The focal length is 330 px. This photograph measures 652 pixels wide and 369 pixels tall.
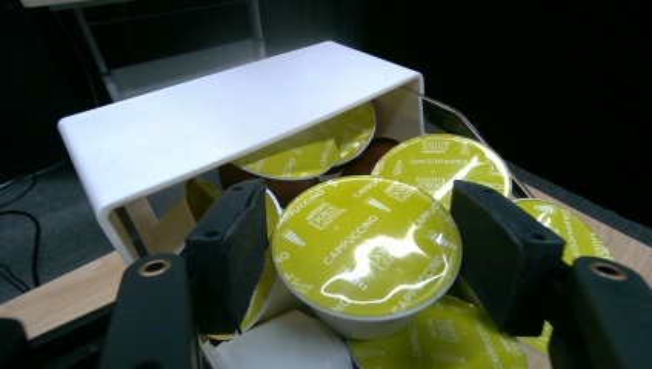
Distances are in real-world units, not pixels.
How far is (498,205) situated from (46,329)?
0.41 metres

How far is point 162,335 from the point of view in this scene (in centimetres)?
4.9

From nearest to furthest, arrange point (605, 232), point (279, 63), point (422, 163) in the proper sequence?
point (422, 163) → point (279, 63) → point (605, 232)

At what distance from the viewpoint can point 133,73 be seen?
1.47 meters

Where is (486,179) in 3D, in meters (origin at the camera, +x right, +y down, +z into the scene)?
(0.060, -0.002, 0.124)

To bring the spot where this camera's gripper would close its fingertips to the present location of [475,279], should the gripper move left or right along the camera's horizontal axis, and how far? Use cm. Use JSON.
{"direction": "right", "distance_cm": 2.8}

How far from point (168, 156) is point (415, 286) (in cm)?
8.2

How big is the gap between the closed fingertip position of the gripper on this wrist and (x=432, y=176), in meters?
0.04

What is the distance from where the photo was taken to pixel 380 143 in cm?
17.5

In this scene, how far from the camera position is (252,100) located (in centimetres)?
13.3

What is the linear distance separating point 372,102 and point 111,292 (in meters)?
0.34

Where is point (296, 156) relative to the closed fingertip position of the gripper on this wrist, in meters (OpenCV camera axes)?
(-0.021, -0.018, 0.013)

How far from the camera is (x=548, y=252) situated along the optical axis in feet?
0.22

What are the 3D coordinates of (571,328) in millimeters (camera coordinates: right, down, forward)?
(46, 27, 62)

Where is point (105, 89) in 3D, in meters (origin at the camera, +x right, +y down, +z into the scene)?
(-1.028, -0.442, 1.540)

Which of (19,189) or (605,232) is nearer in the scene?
(605,232)

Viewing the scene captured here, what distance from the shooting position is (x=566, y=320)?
0.06 metres

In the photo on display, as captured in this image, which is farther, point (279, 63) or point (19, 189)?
point (19, 189)

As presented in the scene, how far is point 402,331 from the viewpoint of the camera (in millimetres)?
101

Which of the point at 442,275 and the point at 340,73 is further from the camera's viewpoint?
the point at 340,73

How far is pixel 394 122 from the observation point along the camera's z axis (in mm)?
170

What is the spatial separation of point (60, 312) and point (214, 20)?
1572 millimetres

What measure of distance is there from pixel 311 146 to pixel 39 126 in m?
1.55

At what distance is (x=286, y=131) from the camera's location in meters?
0.12

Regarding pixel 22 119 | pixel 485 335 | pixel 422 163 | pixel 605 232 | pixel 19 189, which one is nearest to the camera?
pixel 485 335

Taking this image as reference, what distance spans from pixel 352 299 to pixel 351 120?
0.11 meters

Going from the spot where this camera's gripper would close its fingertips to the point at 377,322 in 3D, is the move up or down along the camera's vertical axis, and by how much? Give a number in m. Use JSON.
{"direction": "down", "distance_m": 0.021}
